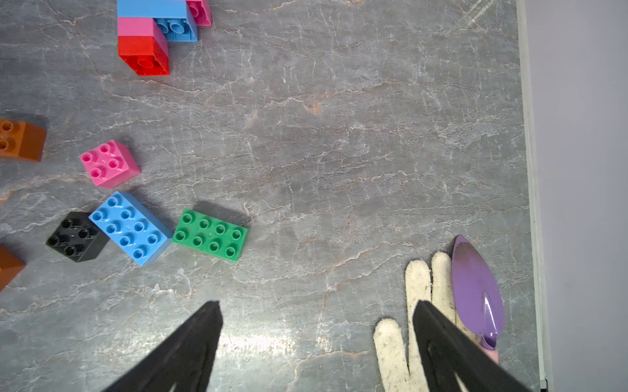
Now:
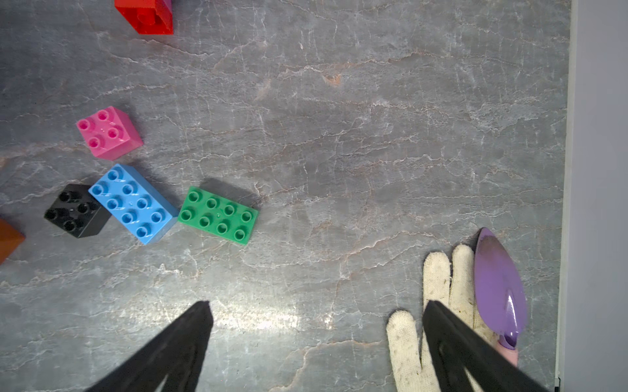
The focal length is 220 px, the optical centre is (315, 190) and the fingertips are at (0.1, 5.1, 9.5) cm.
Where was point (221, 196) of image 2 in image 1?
[212, 217]
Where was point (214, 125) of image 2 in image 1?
[206, 152]
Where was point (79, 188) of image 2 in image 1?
[80, 216]
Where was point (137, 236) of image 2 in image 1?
[133, 258]
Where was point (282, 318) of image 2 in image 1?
[272, 332]
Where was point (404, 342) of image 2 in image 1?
[391, 350]
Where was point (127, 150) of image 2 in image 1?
[126, 178]
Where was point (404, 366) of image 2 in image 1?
[392, 374]
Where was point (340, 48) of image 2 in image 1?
[318, 81]
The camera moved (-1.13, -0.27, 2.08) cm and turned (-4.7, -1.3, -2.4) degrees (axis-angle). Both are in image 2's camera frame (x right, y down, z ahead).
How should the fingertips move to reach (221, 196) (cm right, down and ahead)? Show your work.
Match in image 1: (212, 217)
Lens distortion: small
With the camera's turn undone = (212, 217) rotated by (4.7, 1.3, 2.4) degrees = (218, 194)
Disparity in x = 218 − 221 = -3 px, too small to triangulate
Depth ≈ 20.0 cm
Right of the camera = (x − centre x) × depth ÷ focal length = (221 − 315) × 20.0 ÷ 220 = -8.5 cm
Down from the camera = (y − centre y) × depth ÷ focal length = (196 − 190) × 20.0 ÷ 220 = 0.5 cm
From the fingertips = (right, down, depth) − fingertips = (-8.5, 0.5, 20.0) − (0.1, 5.1, 9.5) = (-8.6, -4.6, 10.5) cm
Would closing now pinch that exact spot? no
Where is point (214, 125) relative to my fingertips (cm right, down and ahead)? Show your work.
Match in image 1: (206, 152)
Lens distortion: small
With the camera's turn undone = (206, 152) rotated by (4.7, 1.3, 2.4) degrees = (212, 129)
Disparity in y = 129 − 125 = 4 px, too small to triangulate
Depth ≈ 22.1 cm
Right of the camera ≈ -10.2 cm
Down from the camera ≈ -6.1 cm
From the fingertips = (right, down, depth) − fingertips = (-10.2, -6.1, 22.1) − (0.1, 5.1, 9.5) = (-10.3, -11.2, 12.6) cm
Would closing now pinch that exact spot? no
